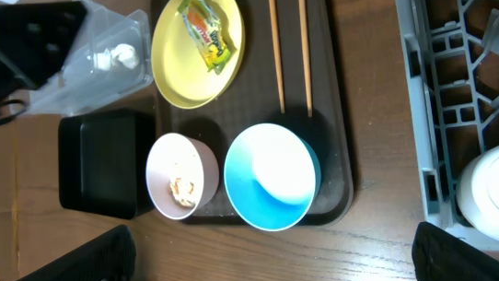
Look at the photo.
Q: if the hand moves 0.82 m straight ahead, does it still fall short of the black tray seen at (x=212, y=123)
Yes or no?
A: no
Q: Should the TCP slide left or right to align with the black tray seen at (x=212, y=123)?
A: left
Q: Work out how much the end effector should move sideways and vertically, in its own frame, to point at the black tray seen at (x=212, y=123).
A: left by 0.084 m, down by 0.089 m
